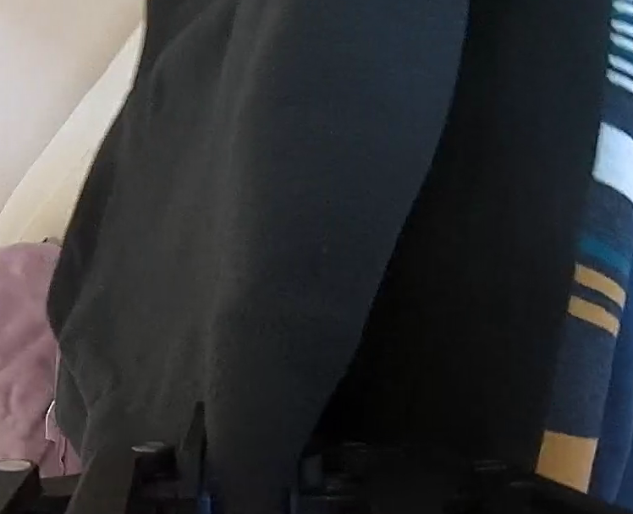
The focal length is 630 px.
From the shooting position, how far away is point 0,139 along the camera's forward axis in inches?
32.37

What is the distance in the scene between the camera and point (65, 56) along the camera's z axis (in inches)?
30.73

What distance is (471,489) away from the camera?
0.090 metres

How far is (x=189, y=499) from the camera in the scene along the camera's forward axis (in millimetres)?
93

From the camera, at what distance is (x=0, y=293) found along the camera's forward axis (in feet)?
2.054

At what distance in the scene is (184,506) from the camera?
0.302 feet

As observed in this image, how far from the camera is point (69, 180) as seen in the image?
0.733 metres

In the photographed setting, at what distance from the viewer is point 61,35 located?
30.01 inches

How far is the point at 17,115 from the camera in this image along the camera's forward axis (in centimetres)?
80.9
